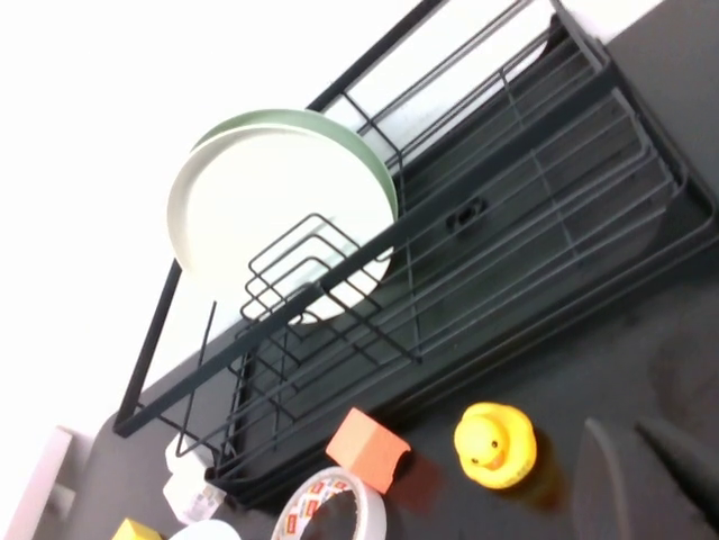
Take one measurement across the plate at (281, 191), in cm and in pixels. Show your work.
True size ≈ 19.4 cm
Opposite edges: (181, 266), (357, 135)
Size in pixels = √((357 − 181)² + (266 − 135)²) = 219 px
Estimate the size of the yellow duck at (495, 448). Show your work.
True size ≈ 5.1 cm
Opposite edges: (495, 403), (495, 488)
Size in pixels = 488 − 403 = 85 px
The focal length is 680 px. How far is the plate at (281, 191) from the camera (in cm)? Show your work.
Depth = focal length × true size / size in pixels = 680 × 19.4 / 219 = 60.2 cm
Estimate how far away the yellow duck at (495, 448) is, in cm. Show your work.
Depth = focal length × true size / size in pixels = 680 × 5.1 / 85 = 40.8 cm
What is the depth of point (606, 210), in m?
0.469
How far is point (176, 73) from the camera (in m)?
0.669
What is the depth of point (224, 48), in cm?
65.8
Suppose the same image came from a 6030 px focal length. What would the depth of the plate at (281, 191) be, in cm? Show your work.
Depth = focal length × true size / size in pixels = 6030 × 19.4 / 219 = 534.2 cm
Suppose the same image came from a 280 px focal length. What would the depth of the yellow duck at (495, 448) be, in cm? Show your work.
Depth = focal length × true size / size in pixels = 280 × 5.1 / 85 = 16.8 cm
